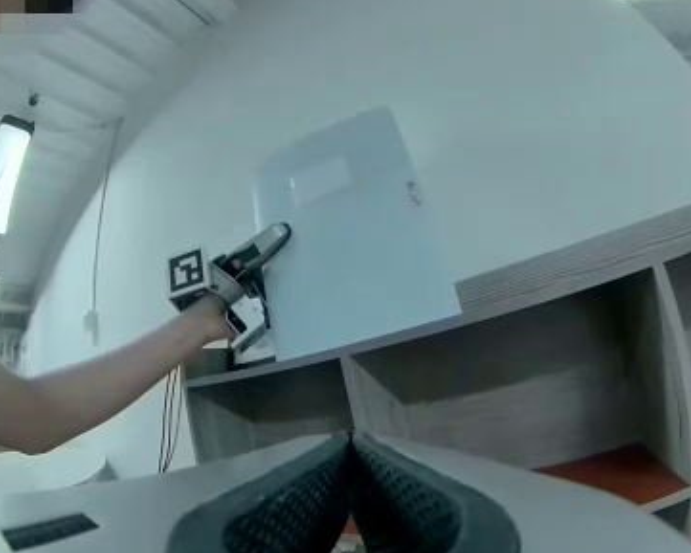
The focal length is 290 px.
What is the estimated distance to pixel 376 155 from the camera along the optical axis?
0.377 metres

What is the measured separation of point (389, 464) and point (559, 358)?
336 millimetres

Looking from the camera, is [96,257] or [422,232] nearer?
[422,232]

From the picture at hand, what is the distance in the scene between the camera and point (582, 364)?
0.928 ft

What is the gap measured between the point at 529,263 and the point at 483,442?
0.802 ft

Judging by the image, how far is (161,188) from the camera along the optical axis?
885 mm

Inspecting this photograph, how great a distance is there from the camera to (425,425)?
361mm

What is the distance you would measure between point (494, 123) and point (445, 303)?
30.3 cm

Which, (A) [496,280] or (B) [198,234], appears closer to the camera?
(A) [496,280]

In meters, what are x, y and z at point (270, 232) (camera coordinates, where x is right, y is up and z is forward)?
(-0.104, 0.062, 0.398)

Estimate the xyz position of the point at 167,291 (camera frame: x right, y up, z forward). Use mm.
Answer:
(-239, -18, 356)

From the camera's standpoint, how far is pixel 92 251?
1205 mm

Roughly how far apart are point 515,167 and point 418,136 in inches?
6.55

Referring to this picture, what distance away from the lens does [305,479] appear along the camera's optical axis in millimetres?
74

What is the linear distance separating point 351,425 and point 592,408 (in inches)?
13.41

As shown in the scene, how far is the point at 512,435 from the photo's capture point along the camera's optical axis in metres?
0.306

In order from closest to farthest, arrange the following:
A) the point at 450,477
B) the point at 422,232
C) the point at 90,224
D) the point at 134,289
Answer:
the point at 450,477 → the point at 422,232 → the point at 134,289 → the point at 90,224

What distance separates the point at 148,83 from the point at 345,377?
1923 mm

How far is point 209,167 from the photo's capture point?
74.6cm

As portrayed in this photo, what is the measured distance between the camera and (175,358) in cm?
35.1

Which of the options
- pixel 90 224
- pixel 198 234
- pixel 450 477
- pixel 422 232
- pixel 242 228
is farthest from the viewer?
pixel 90 224

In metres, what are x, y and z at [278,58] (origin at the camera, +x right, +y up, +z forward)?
(-0.190, 0.612, 0.704)

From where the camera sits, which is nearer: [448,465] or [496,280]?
[448,465]
